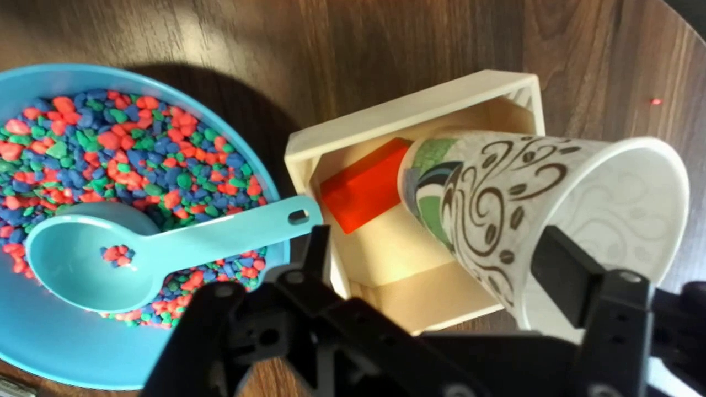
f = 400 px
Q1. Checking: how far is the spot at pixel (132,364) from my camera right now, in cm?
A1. 23.7 cm

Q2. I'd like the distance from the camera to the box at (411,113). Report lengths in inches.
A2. 8.3 in

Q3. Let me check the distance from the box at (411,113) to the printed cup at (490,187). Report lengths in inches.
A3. 2.8 in

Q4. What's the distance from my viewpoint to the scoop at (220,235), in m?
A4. 0.195 m

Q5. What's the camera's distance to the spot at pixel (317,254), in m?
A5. 0.133 m

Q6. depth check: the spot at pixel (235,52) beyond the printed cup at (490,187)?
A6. Yes

